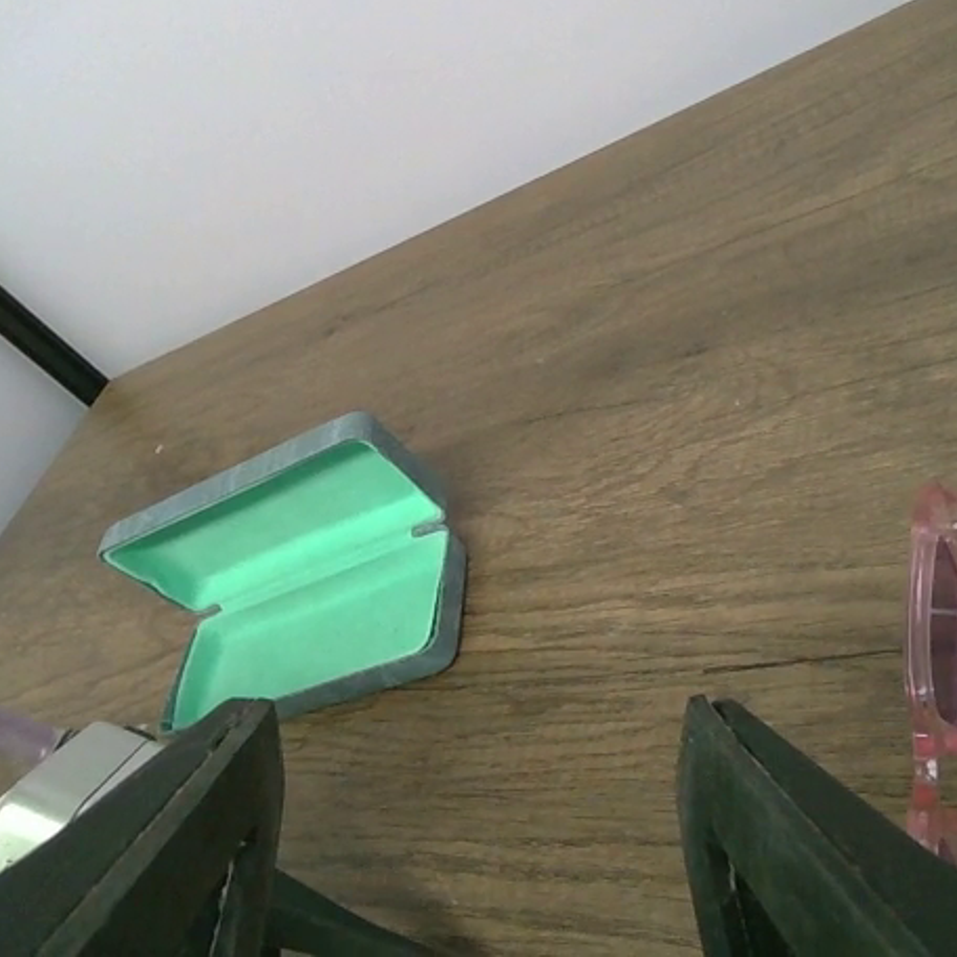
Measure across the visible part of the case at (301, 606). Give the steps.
Real size ≈ 10.8 cm
Opposite edges: (248, 459), (336, 702)
Apparent size = √((336 - 248)² + (702 - 459)²) = 258 px
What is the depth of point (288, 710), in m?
0.352
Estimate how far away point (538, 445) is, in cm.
38.7
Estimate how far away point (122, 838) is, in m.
0.063
